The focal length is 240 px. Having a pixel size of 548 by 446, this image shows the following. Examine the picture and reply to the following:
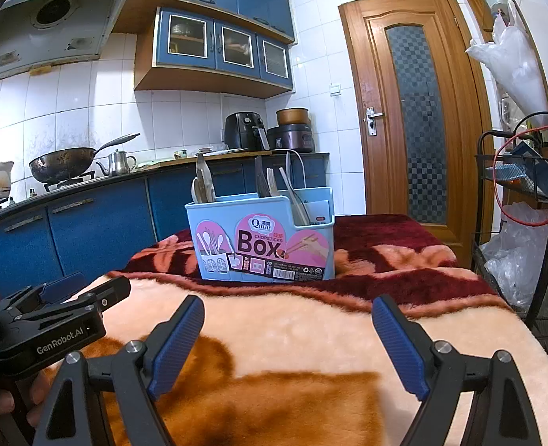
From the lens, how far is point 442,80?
0.968m

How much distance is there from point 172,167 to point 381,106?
1.196m

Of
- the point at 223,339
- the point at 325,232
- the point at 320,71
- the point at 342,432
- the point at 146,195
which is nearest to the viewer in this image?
the point at 342,432

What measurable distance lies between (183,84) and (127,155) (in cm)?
53.1

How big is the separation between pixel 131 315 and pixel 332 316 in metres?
0.226

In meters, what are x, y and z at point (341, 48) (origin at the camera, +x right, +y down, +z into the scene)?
(0.449, -1.216, 1.315)

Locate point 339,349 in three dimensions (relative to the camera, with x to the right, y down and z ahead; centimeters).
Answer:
(5.0, 9.7, 16.3)

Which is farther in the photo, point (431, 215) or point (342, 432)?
point (431, 215)

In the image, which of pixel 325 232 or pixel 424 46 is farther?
pixel 424 46

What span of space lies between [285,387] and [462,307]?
0.179 metres

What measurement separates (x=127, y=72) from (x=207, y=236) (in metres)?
1.368

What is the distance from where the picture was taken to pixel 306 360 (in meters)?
0.157

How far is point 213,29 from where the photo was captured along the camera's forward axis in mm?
1052

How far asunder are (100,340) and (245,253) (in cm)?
20.6

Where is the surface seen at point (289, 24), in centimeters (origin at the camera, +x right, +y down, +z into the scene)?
(9.3, -154.9, 141.9)

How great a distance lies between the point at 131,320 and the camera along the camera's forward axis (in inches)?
8.76

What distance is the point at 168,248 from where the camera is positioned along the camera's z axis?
1.545 ft

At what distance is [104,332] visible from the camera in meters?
0.108

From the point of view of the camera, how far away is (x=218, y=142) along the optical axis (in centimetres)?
155.3

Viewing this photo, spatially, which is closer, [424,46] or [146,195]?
[146,195]

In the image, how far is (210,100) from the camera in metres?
1.465

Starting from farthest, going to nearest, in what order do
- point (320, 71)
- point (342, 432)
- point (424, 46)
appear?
point (320, 71)
point (424, 46)
point (342, 432)

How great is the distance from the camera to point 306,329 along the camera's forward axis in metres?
0.193
